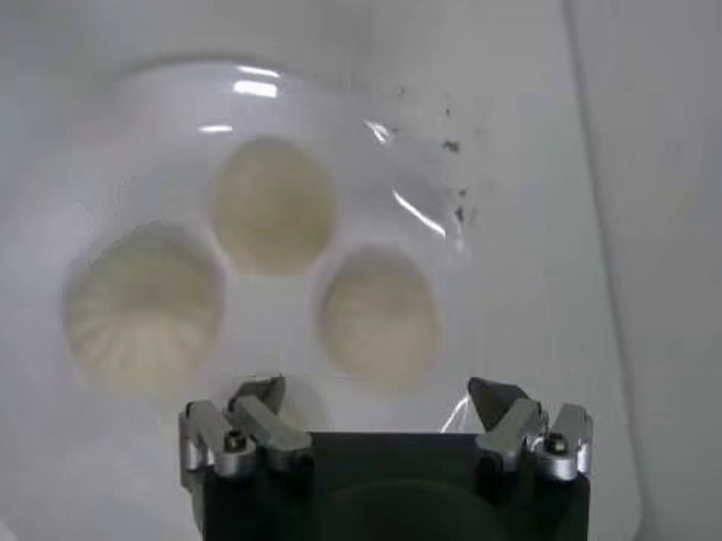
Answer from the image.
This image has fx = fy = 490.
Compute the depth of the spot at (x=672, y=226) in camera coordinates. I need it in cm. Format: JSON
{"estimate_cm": 38}
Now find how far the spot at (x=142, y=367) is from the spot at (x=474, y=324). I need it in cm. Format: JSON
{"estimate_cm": 22}
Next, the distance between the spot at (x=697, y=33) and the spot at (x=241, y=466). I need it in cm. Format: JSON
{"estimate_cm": 42}
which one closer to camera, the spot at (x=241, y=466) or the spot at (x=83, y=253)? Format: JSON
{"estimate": "spot at (x=241, y=466)"}
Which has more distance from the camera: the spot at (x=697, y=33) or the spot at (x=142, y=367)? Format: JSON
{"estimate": "spot at (x=697, y=33)"}
